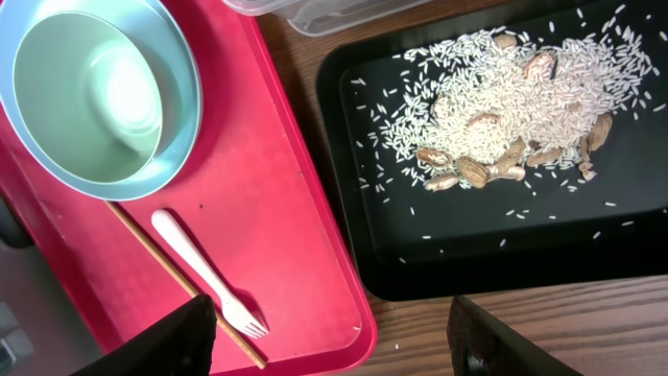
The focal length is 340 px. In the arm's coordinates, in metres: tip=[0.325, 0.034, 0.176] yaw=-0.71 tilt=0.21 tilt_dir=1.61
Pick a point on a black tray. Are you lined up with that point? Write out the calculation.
Black tray: pixel (457, 262)
Where the gripper would land: (365, 169)
Gap right in the image: about 0.078 m
Gap up in the image: about -0.074 m
Image right, in the arm's axes = (cos(yaw), sin(yaw)) = (cos(-0.71), sin(-0.71)) = (0.758, -0.652)
Image up, in the arm's axes = (-sin(yaw), cos(yaw)) = (0.652, 0.758)
Move = gap right * image right + gap up * image up = 0.078 * (0.758, -0.652) + (-0.074) * (0.652, 0.758) = (0.011, -0.107) m
New position = tip + move = (0.325, 0.034) + (0.011, -0.107) = (0.336, -0.073) m
Distance to move = sqrt(0.011^2 + (-0.107)^2) = 0.108 m
Lined up (within 0.02 m)? 0.108 >= 0.02, so no
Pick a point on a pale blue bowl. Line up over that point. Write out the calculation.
Pale blue bowl: pixel (140, 17)
Where the gripper would land: (365, 169)
Gap right in the image: about -0.170 m
Gap up in the image: about 0.114 m
Image right, in the arm's axes = (cos(yaw), sin(yaw)) = (cos(-0.71), sin(-0.71)) = (0.758, -0.652)
Image up, in the arm's axes = (-sin(yaw), cos(yaw)) = (0.652, 0.758)
Move = gap right * image right + gap up * image up = -0.170 * (0.758, -0.652) + 0.114 * (0.652, 0.758) = (-0.055, 0.197) m
New position = tip + move = (0.325, 0.034) + (-0.055, 0.197) = (0.270, 0.231) m
Distance to move = sqrt((-0.055)^2 + 0.197^2) = 0.205 m
Lined up before moving (within 0.02 m)? 0.205 >= 0.02, so no
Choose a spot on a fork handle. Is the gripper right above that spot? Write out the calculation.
Fork handle: pixel (168, 228)
Where the gripper would land: (365, 169)
Gap right in the image: about -0.177 m
Gap up in the image: about -0.060 m
Image right, in the arm's axes = (cos(yaw), sin(yaw)) = (cos(-0.71), sin(-0.71)) = (0.758, -0.652)
Image up, in the arm's axes = (-sin(yaw), cos(yaw)) = (0.652, 0.758)
Move = gap right * image right + gap up * image up = -0.177 * (0.758, -0.652) + (-0.060) * (0.652, 0.758) = (-0.173, 0.070) m
New position = tip + move = (0.325, 0.034) + (-0.173, 0.070) = (0.152, 0.104) m
Distance to move = sqrt((-0.173)^2 + 0.070^2) = 0.187 m
Lined up (within 0.02 m)? 0.187 >= 0.02, so no
